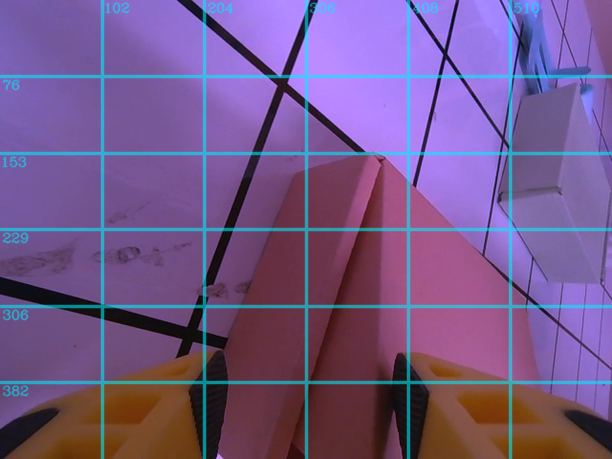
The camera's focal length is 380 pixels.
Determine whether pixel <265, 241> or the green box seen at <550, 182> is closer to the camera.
Pixel <265, 241>.
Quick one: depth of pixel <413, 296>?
4.6 in.
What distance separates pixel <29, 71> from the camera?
3.8 in.
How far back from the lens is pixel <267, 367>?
4.2 in.
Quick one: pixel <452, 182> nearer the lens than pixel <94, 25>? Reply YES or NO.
NO.
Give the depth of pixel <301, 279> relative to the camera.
4.6 in.
